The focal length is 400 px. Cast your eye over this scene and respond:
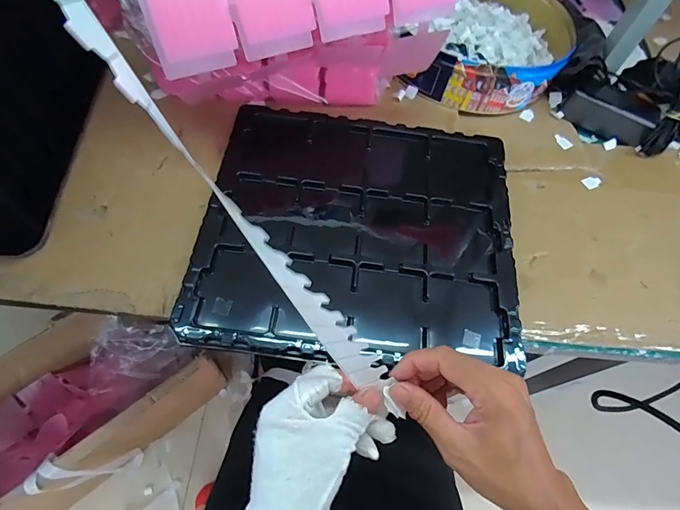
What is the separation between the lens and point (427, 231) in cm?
48.8

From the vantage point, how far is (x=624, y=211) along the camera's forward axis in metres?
0.552

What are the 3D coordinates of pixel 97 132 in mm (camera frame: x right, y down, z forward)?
(-319, -160, 521)

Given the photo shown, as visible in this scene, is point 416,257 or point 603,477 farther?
point 603,477

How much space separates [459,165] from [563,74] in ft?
0.810

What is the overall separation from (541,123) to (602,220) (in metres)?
0.180

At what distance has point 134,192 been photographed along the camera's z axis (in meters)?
0.499

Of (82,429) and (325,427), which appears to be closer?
(325,427)

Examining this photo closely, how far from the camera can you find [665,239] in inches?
21.00

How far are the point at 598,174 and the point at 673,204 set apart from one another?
10.5 centimetres

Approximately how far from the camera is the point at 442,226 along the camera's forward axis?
49.3cm

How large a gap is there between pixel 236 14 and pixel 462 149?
0.326 metres

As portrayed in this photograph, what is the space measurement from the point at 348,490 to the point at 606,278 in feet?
1.331

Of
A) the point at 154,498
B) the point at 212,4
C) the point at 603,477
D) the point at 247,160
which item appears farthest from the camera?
the point at 603,477

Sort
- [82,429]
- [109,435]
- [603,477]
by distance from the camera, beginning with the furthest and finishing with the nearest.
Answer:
1. [603,477]
2. [82,429]
3. [109,435]

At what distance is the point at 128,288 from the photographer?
0.442 m

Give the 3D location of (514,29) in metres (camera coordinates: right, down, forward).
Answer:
(0.293, -0.379, 0.673)

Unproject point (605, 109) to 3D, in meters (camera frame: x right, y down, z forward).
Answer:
(0.401, -0.219, 0.608)

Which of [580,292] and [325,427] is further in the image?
[580,292]

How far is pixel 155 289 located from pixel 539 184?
518 mm

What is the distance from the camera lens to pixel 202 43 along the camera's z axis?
15.61 inches

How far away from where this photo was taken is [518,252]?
1.658 ft

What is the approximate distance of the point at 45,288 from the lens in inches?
16.95
